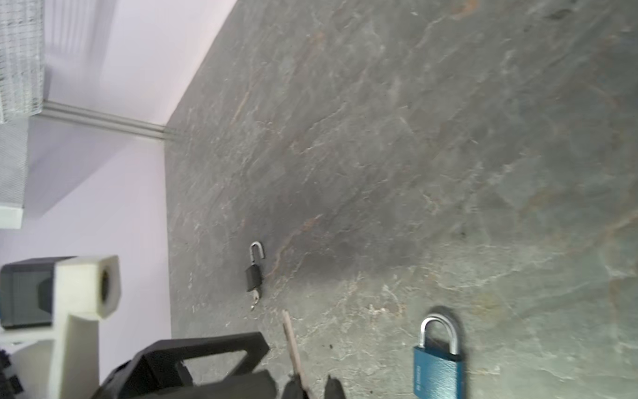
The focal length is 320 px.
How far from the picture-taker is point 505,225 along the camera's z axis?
8.63 inches

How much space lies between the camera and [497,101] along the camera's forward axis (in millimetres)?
231

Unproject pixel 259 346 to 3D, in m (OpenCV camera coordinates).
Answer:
(-0.043, 0.100, 0.222)

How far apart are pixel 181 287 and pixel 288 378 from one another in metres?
0.429

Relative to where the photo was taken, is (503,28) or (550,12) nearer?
(550,12)

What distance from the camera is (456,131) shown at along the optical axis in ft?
0.822

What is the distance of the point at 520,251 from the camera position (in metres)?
0.211

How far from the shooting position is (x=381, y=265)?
0.965ft

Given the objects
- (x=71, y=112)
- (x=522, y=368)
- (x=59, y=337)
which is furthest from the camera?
(x=71, y=112)

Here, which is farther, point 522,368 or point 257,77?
point 257,77

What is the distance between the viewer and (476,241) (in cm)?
23.3

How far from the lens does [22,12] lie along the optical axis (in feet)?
1.344

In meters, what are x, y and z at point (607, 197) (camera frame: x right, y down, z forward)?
(0.161, 0.000, 0.182)

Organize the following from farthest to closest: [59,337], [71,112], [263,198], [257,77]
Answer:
[71,112], [257,77], [263,198], [59,337]

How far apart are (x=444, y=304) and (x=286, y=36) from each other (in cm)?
37.4

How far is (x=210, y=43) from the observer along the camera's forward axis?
69.2 centimetres

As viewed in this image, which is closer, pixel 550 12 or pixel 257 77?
pixel 550 12

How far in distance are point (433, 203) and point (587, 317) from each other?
0.381 feet

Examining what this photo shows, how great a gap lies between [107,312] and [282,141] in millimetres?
301

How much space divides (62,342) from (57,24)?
700 millimetres

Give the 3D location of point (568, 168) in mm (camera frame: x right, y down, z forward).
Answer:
(151, -17, 197)

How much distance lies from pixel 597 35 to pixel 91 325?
32.9 cm

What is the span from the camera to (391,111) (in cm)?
29.9
